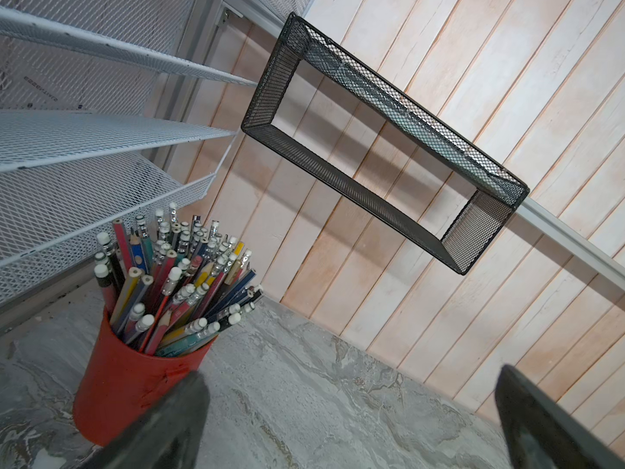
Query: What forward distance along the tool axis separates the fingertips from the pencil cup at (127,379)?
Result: 8.6 centimetres
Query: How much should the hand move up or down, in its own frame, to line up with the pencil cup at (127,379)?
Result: down by 12.1 centimetres
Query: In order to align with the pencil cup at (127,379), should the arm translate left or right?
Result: left
